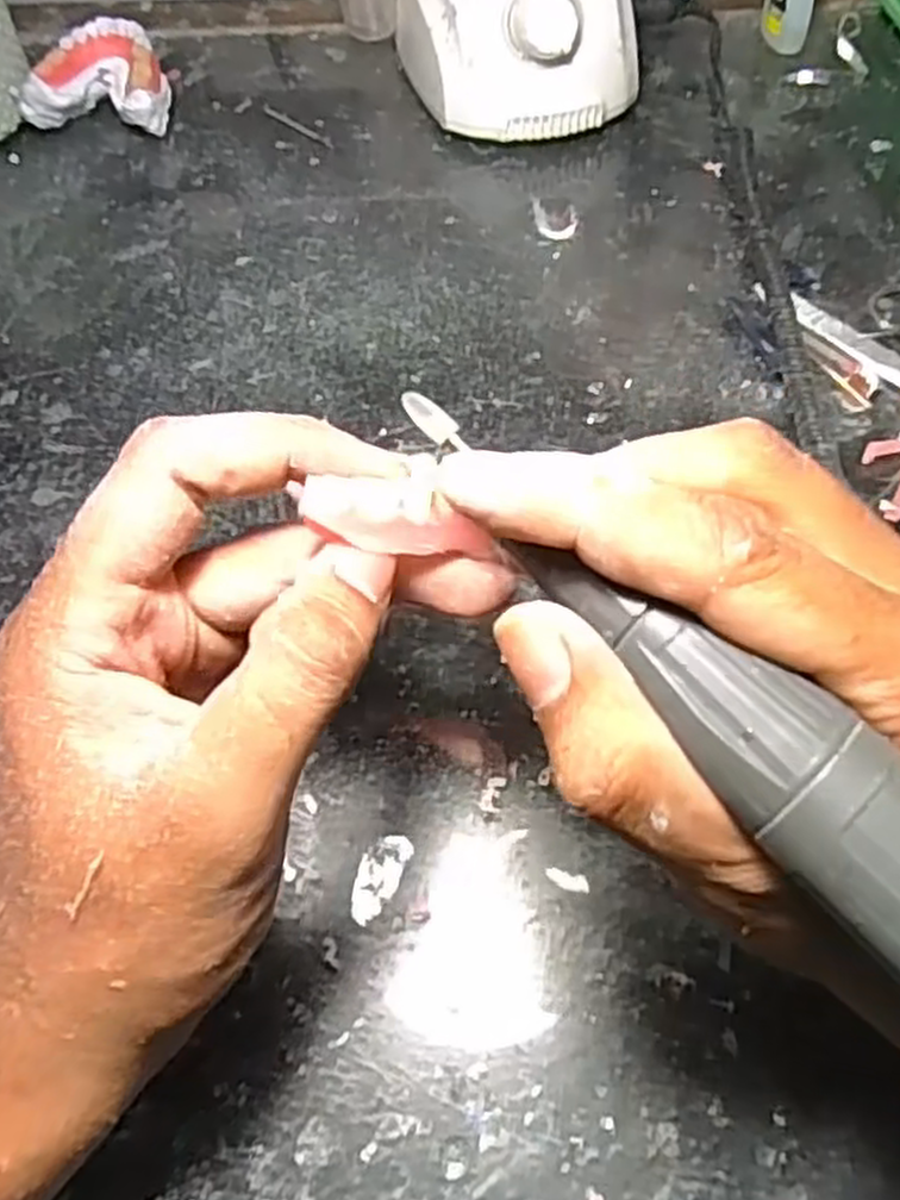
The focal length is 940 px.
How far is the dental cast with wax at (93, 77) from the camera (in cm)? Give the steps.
Opposite edges: (18, 92), (172, 92)
True span ≈ 7.4 cm
Span in pixels = 172 − 18 = 154 px
Depth = focal length × true span ÷ span in pixels = 940 × 7.4 ÷ 154 = 45.2 cm
